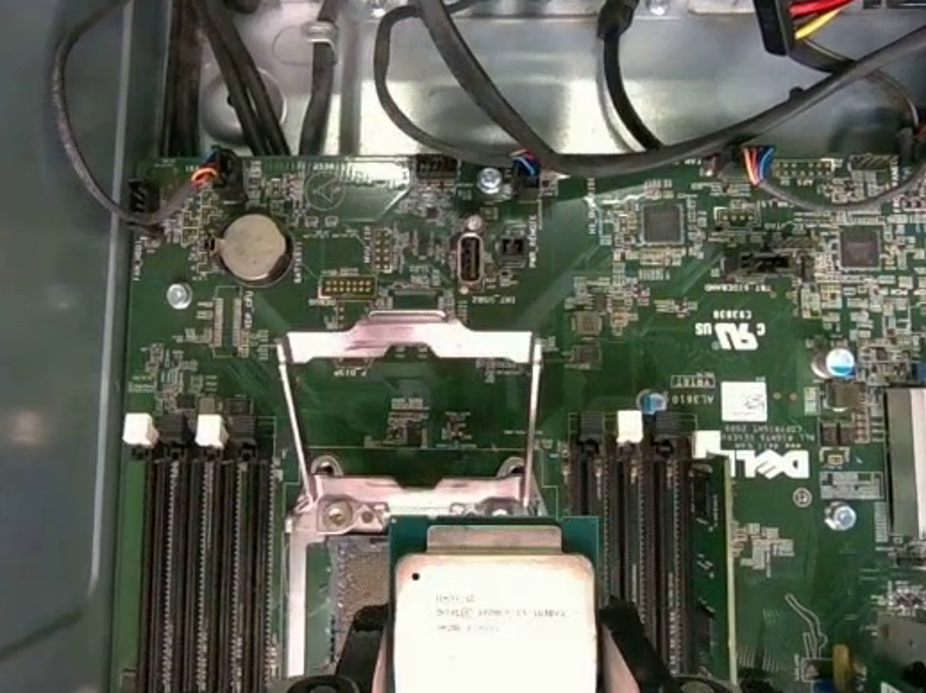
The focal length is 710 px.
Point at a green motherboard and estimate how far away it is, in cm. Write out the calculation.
Pixel: (730, 331)
Opposite edges: (152, 437), (887, 437)
Apparent size = 887 - 152 = 735 px
Actual size ≈ 21.0 cm
Distance from the camera = focal length × actual size / apparent size = 710 × 21.0 / 735 = 20.3 cm
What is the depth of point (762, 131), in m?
0.203
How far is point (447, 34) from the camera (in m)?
0.154
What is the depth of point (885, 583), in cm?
19.9
